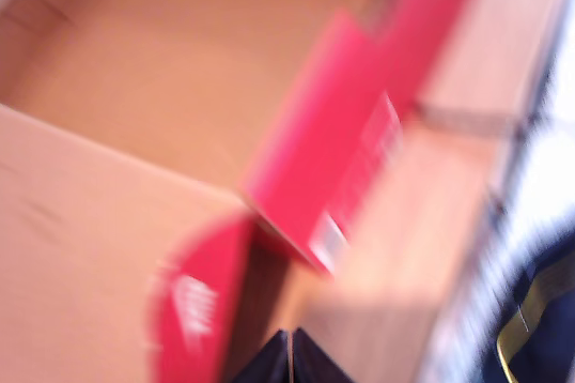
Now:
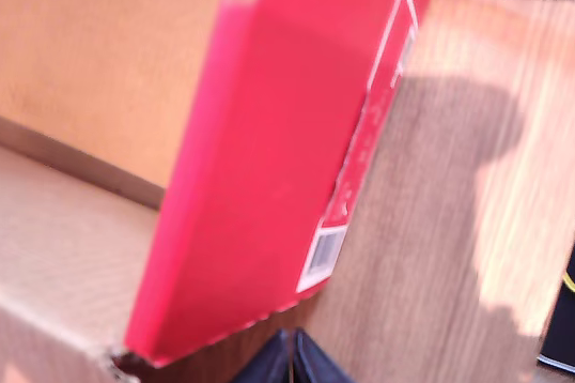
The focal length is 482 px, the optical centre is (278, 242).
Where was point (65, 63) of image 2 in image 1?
[160, 128]
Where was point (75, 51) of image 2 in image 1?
[168, 122]
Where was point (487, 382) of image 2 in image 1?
[405, 335]
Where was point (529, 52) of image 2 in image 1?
[441, 145]
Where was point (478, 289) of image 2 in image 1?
[403, 276]
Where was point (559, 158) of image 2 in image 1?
[455, 202]
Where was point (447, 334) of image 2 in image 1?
[382, 304]
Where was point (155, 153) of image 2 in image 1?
[208, 184]
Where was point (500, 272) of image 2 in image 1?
[418, 266]
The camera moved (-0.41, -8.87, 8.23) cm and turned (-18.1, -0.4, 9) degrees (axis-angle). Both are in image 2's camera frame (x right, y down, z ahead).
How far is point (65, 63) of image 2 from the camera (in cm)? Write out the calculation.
Same point in image 1: (160, 128)
Lens distortion: small
Corrected for the turn = (160, 128) rotated by (18.1, 0.4, -9) degrees = (117, -27)
Disparity in y = -27 − 63 = -90 px
Pixels from centre = -27 − 242 = -269 px
Depth = (focal length × move down − pixels from centre × move ahead) / disparity = (482 × (-8.87) − (-269) × 8.23) / (-90) = (-4275.34 − (-2213.87)) / (-90) = -2061.47 / (-90) = 22.9 cm
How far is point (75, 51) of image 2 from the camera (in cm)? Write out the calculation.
Same point in image 1: (168, 122)
Lens distortion: small
Corrected for the turn = (168, 122) rotated by (18.1, 0.4, -9) degrees = (124, -36)
Disparity in y = -36 − 51 = -87 px
Pixels from centre = -36 − 242 = -278 px
Depth = (focal length × move down − pixels from centre × move ahead) / disparity = (482 × (-8.87) − (-278) × 8.23) / (-87) = (-4275.34 − (-2287.94)) / (-87) = -1987.4 / (-87) = 22.8 cm
